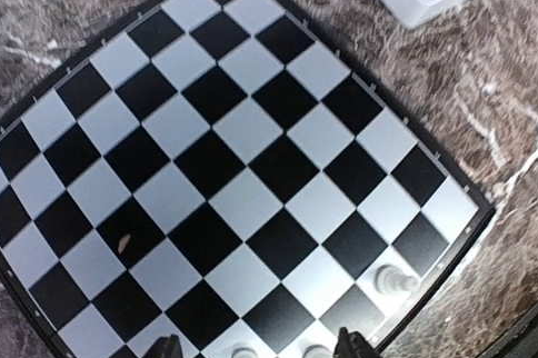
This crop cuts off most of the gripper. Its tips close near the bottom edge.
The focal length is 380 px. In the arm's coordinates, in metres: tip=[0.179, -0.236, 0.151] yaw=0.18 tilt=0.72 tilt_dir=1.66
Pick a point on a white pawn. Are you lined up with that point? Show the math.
White pawn: at (391, 281)
Going straight down, the gripper lands at: (242, 306)
Offset right in the picture ~ 0.091 m
Offset up in the picture ~ 0.010 m
Picture right, in the arm's axes = (cos(yaw), sin(yaw)) = (cos(0.18), sin(0.18)) = (0.984, 0.179)
Picture up, in the arm's axes = (-sin(yaw), cos(yaw)) = (-0.179, 0.984)
Move = offset right * picture right + offset up * picture up = 0.091 * (0.984, 0.179) + 0.010 * (-0.179, 0.984) = (0.088, 0.026) m
Target = tip + move = (0.179, -0.236) + (0.088, 0.026) = (0.267, -0.210) m
Distance to move = sqrt(0.088**2 + 0.026**2) = 0.092 m
Lined up (within 0.02 m)? 0.092 >= 0.02, so no
